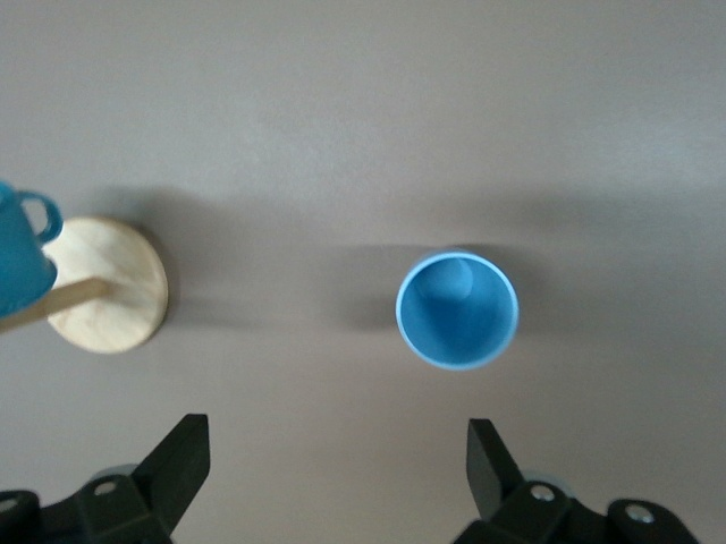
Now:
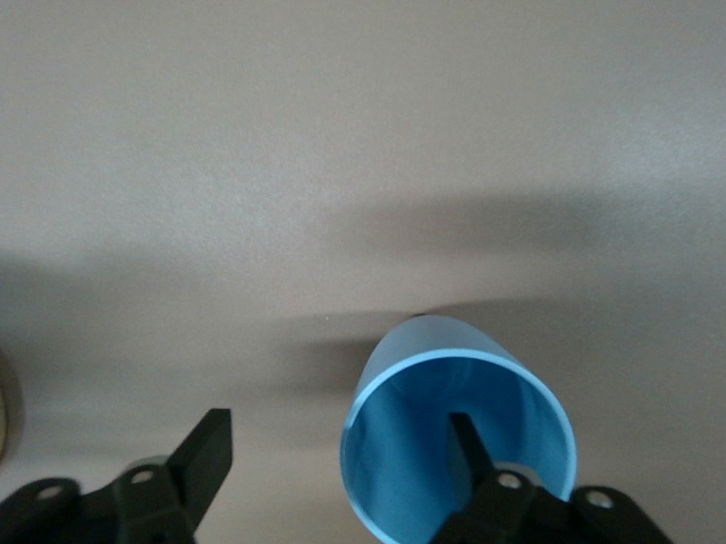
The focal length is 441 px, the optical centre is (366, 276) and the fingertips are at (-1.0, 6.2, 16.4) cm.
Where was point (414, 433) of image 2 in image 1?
[433, 318]
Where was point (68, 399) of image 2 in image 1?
[209, 289]
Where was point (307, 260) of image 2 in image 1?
[373, 208]
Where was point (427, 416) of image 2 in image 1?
[441, 312]
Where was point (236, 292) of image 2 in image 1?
[325, 226]
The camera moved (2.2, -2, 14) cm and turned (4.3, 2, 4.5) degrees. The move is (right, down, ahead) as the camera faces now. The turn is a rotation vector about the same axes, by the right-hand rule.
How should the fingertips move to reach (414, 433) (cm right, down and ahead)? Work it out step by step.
Match in image 1: (433, 318)
Lens distortion: small
Without the rotation = (433, 318) rotated by (-4.3, -2, -4.5) degrees = (422, 347)
Shift in y = 347 - 433 = -86 px
Pixels from centre = 347 - 276 = 71 px
Depth = (focal length × move down - pixels from centre × move ahead) / shift = (441 × (-2) - 71 × 14) / (-86) = (-882 - 994) / (-86) = -1876 / (-86) = 21.8 cm
Right of the camera = (x - centre x) × depth / focal length = (414 - 366) × 21.8 / 441 = 2.4 cm
Down from the camera = (y - centre y) × depth / focal length = (433 - 276) × 21.8 / 441 = 7.8 cm
Offset = (right, down, depth) - fingertips = (2.4, 7.8, 21.8) - (-1.0, 6.2, 16.4) = (3.4, 1.6, 5.4) cm
Would the fingertips close on that exact spot? no
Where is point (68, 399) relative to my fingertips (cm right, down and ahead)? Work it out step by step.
Match in image 1: (209, 289)
Lens distortion: small
Without the rotation = (209, 289) rotated by (-4.3, -2, -4.5) degrees = (193, 336)
Shift in x = 193 - 68 = 125 px
Pixels from centre = 193 - 366 = -173 px
Depth = (focal length × move right - pixels from centre × move ahead) / shift = (441 × 2.2 - (-173) × 14) / 125 = (970.2 - (-2422)) / 125 = 3392.2 / 125 = 27.1 cm
Right of the camera ≈ -18.5 cm
Down from the camera ≈ 7.6 cm
Offset = (right, down, depth) - fingertips = (-18.5, 7.6, 27.1) - (-1.0, 6.2, 16.4) = (-17.5, 1.4, 10.7) cm
Would the fingertips close on that exact spot? no
